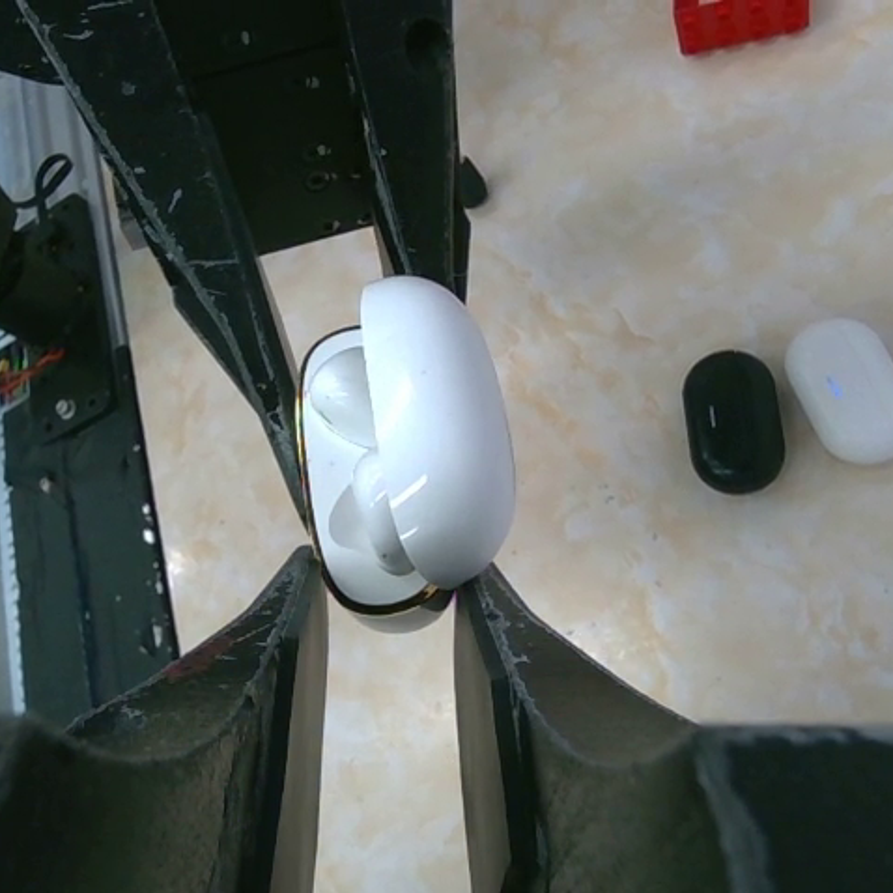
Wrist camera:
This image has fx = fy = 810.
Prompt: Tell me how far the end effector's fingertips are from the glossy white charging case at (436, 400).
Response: Around 0.046 m, I'd say.

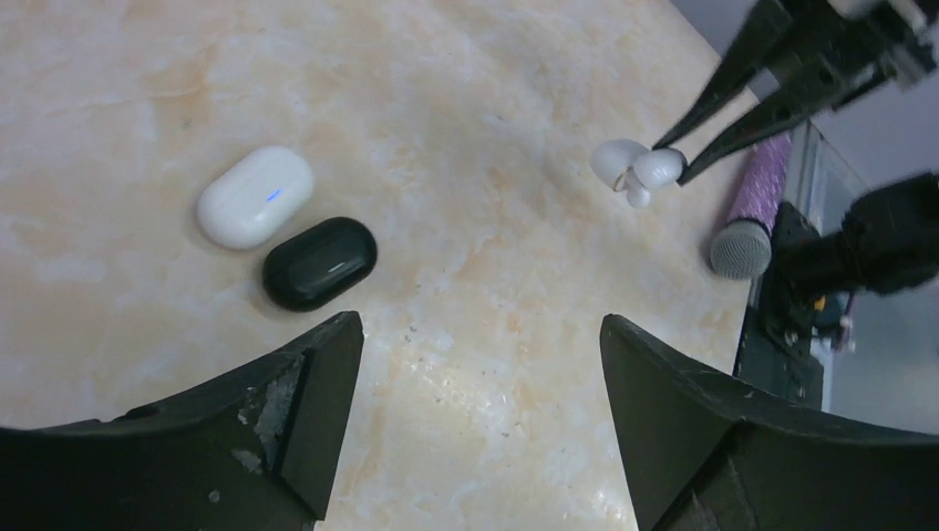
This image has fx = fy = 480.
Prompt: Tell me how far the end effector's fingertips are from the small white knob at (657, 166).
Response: Around 0.194 m, I'd say.

